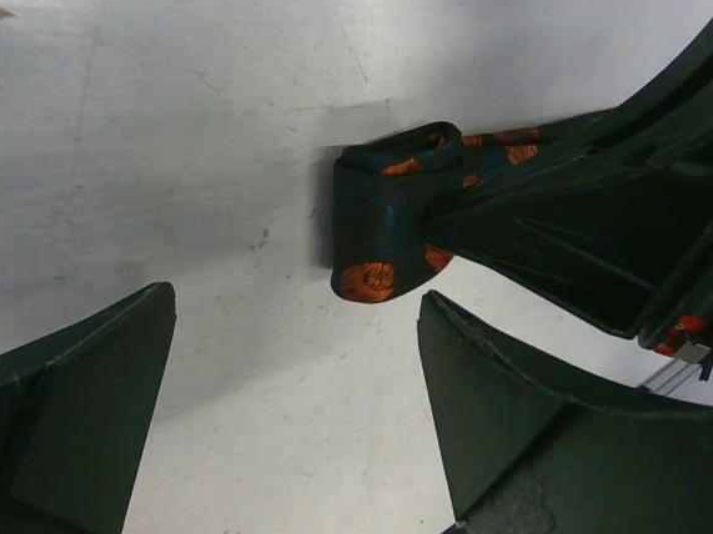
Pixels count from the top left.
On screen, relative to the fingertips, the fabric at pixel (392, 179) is higher.
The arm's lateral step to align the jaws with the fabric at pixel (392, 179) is 35 millimetres to the right.
